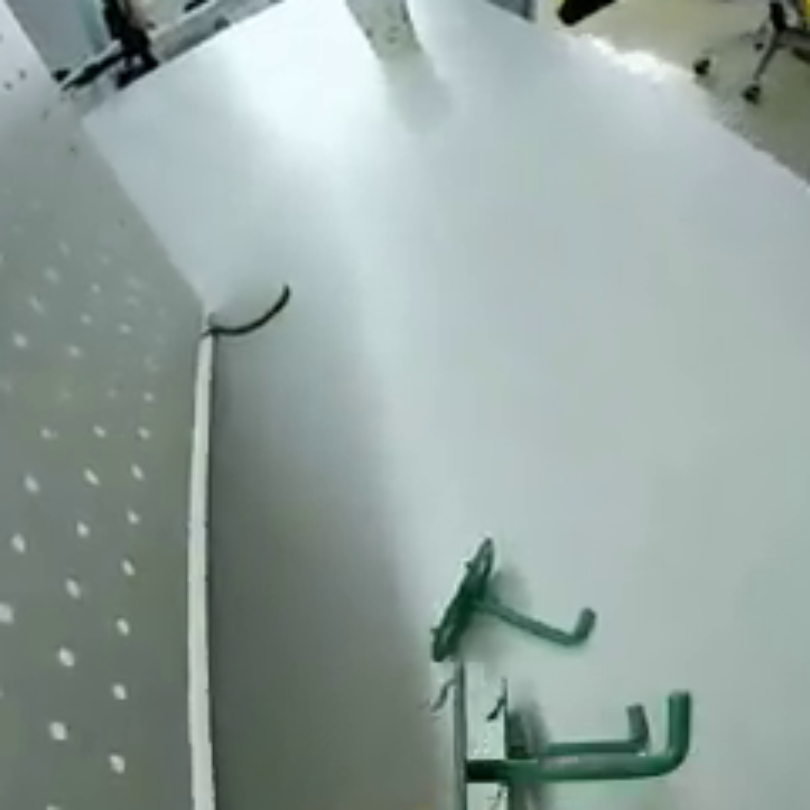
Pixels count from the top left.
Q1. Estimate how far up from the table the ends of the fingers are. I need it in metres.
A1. 0.08 m

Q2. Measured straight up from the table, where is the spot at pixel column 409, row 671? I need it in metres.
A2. 0.00 m

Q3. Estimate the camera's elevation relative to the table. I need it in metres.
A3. 0.20 m

